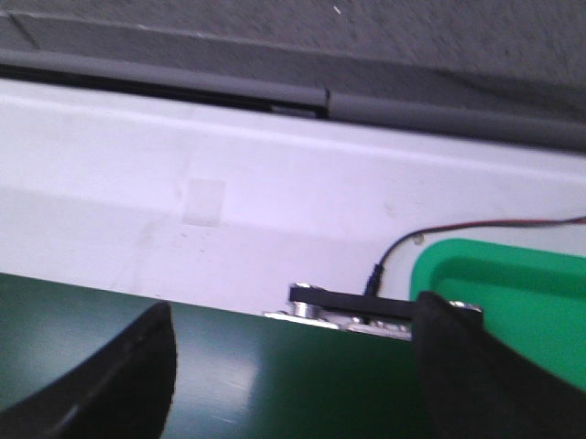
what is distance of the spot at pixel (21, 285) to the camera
Approximately 265 mm.
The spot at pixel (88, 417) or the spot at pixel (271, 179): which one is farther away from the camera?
The spot at pixel (271, 179).
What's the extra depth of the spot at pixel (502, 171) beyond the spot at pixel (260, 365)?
Approximately 104 mm.
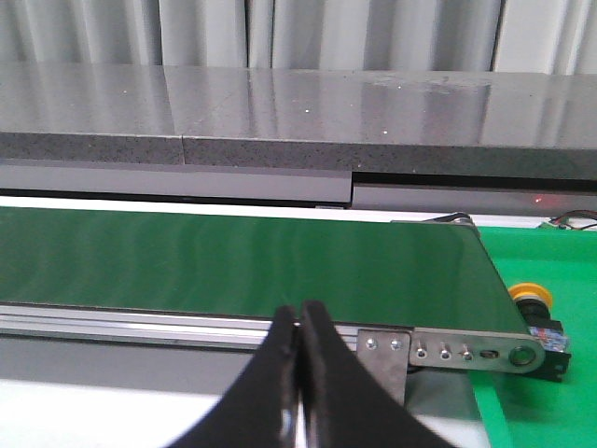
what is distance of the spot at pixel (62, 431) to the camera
Approximately 304 mm.
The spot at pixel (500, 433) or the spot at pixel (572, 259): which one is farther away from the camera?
The spot at pixel (572, 259).
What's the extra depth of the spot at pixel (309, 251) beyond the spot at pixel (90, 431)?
Approximately 74 mm.
